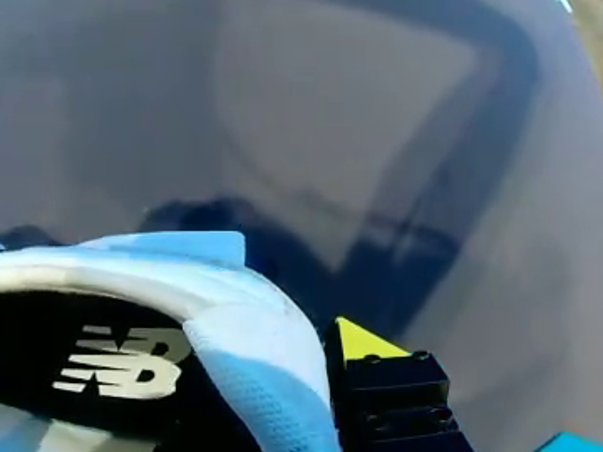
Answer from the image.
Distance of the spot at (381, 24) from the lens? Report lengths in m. It's roughly 0.300 m from the lens.
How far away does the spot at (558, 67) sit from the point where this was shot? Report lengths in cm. Approximately 36.5 cm.
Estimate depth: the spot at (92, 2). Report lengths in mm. The spot at (92, 2) sits about 240 mm away.
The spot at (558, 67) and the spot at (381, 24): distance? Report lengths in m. Somewhere around 0.294 m.
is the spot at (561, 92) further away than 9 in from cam yep
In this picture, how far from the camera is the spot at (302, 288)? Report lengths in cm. Depth: 26.6 cm.
